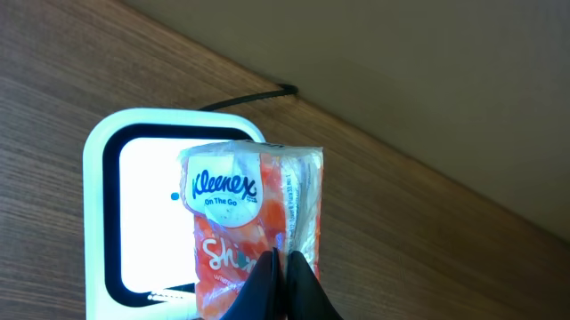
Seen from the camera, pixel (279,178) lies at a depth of 0.10 m.
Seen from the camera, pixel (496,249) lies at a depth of 0.39 m.
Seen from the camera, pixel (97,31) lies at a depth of 0.22 m.
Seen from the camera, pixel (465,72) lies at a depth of 0.22 m.
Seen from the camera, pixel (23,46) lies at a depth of 0.20 m.
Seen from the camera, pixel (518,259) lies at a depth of 0.40 m.
